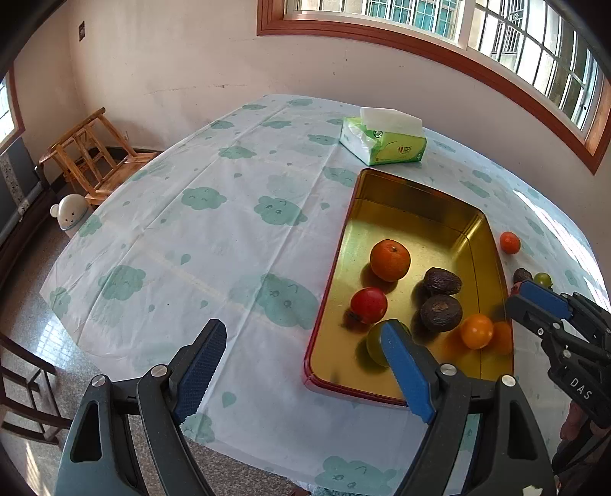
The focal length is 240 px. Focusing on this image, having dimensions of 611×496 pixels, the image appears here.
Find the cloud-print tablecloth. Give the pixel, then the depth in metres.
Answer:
(214, 244), 0.238 metres

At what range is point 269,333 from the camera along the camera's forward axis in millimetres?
187

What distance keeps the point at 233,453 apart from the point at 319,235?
22.6 centimetres

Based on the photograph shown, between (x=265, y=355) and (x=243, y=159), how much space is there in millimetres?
295

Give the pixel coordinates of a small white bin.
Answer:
(70,214)

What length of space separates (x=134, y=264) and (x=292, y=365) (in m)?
0.202

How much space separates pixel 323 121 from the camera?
0.458 metres

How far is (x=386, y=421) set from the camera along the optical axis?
0.146 metres

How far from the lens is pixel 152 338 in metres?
0.172

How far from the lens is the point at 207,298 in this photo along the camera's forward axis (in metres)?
0.201

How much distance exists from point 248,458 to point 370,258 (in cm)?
20.5

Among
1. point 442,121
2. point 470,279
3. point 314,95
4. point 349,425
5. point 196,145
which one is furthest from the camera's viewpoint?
point 314,95

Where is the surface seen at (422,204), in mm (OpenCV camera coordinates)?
(151, -70, 268)

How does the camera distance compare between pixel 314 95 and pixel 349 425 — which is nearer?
pixel 349 425

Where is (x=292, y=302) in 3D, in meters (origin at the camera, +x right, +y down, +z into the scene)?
(-0.010, 0.038, 0.206)

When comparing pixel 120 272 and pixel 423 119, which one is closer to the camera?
pixel 120 272

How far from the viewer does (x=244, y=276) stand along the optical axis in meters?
0.218

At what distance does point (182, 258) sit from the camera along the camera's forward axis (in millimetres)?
225

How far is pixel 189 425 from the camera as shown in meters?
0.135
